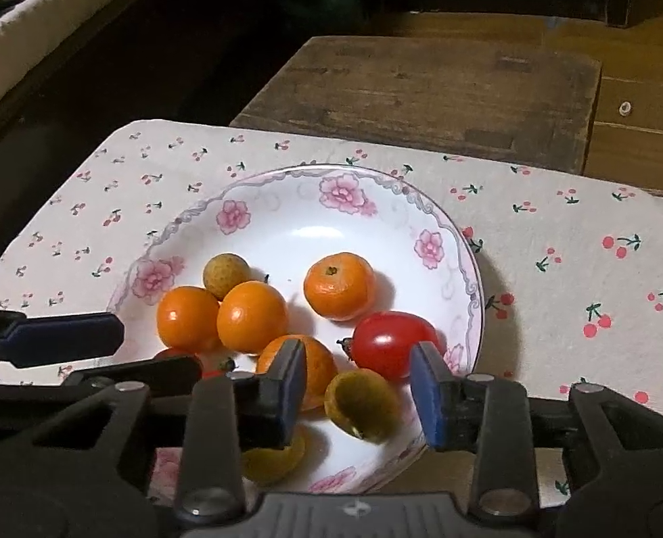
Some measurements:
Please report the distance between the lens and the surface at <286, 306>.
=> 0.237 m
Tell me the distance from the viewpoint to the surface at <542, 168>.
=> 0.292 m
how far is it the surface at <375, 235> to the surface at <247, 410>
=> 0.171 m
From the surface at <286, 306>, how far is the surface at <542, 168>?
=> 0.181 m
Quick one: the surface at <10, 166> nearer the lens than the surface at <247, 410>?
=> nope
